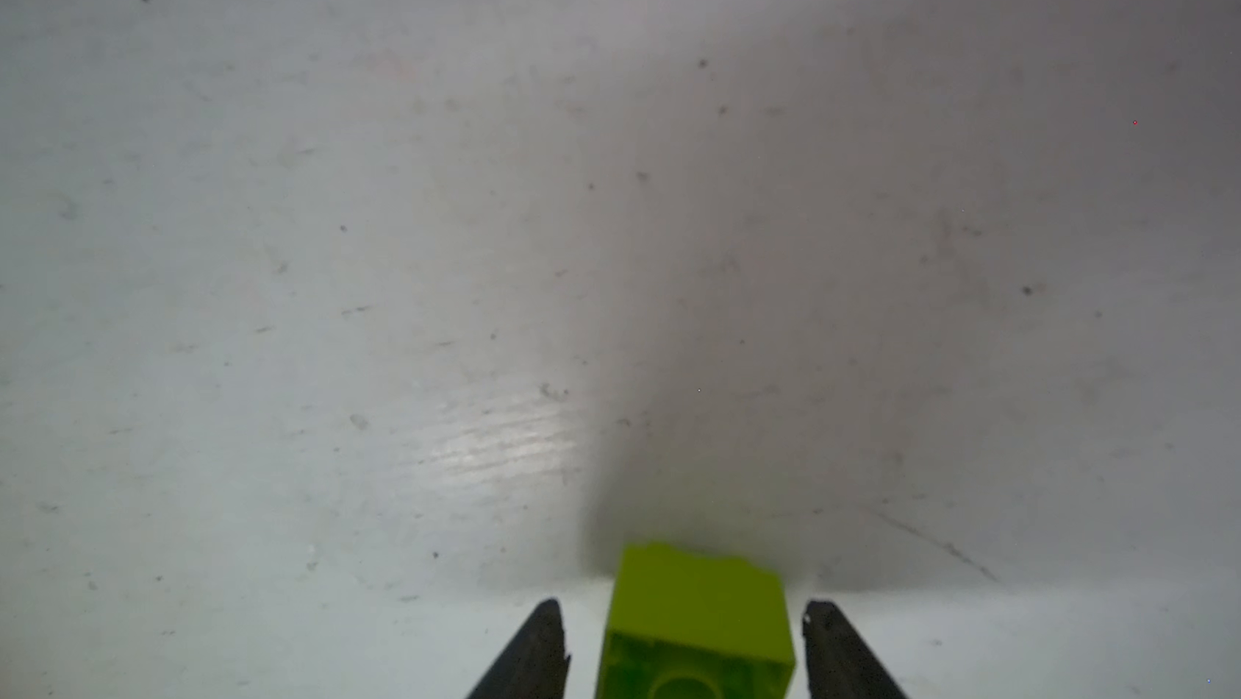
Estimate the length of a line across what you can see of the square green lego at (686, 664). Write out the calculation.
Actual span ~ 3.2 cm
Edge pixels: (603, 649), (788, 683)
Span in pixels = sqrt((788 - 603)**2 + (683 - 649)**2) = 188 px
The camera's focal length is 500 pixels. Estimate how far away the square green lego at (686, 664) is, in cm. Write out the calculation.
Depth = focal length * actual span / span in pixels = 500 * 3.2 / 188 = 8.5 cm
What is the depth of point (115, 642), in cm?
11.8
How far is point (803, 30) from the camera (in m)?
0.073
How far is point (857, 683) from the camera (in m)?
0.074
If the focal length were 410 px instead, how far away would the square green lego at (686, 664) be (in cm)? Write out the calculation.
Depth = focal length * actual span / span in pixels = 410 * 3.2 / 188 = 7.0 cm
